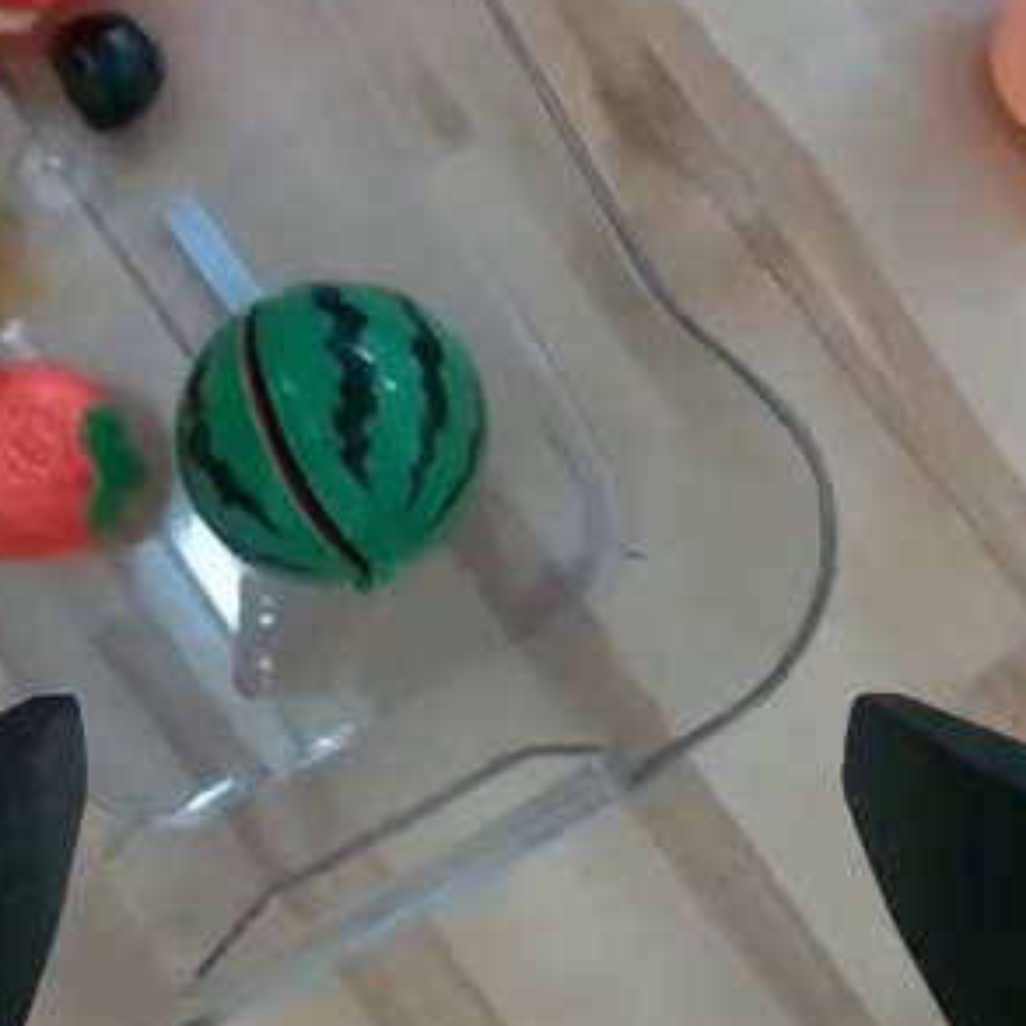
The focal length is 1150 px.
Give me the width of the striped green ball near [330, 432], please. Give it in inches. Leave out the unit. 2.3
How far is the striped green ball near [330, 432] from where the picture was taken? Give it in inches. Leave out the unit. 8.2
